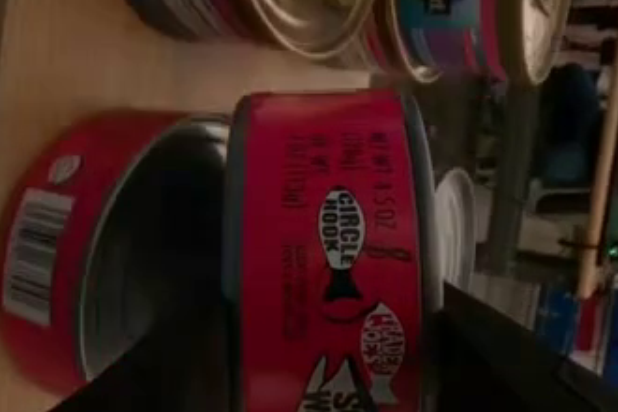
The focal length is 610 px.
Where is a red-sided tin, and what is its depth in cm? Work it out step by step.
Pixel: (332, 274)
Opposite edges: (225, 293), (439, 293)
Span in the image = 439 - 225 = 214 px
Actual span ≈ 3.1 cm
Distance from the camera = focal length × actual span / span in the image = 610 × 3.1 / 214 = 8.8 cm
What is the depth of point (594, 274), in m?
2.13
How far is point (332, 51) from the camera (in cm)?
17.5
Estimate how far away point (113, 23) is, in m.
0.16
